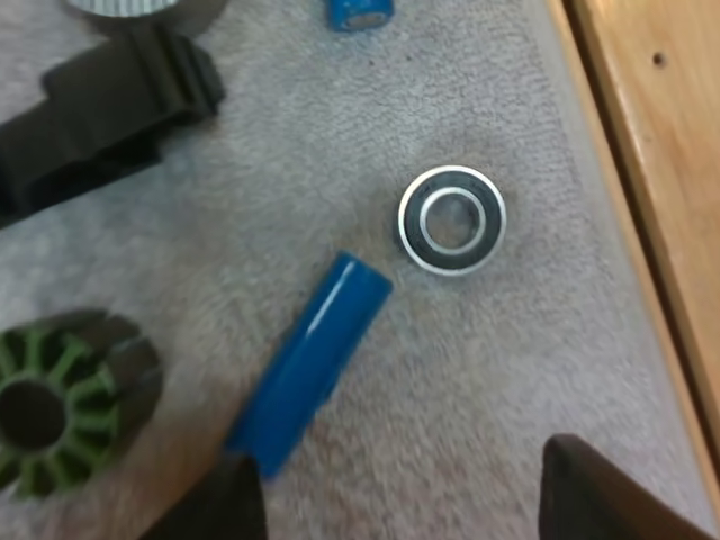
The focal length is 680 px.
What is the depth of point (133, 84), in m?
0.152
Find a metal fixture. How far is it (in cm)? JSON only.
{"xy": [446, 182], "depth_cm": 19.1}
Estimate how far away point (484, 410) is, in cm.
19.7
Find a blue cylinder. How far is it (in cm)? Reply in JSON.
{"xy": [300, 377], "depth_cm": 18.3}
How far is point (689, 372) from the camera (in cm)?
20.5
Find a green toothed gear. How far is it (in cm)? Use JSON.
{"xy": [63, 419], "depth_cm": 15.1}
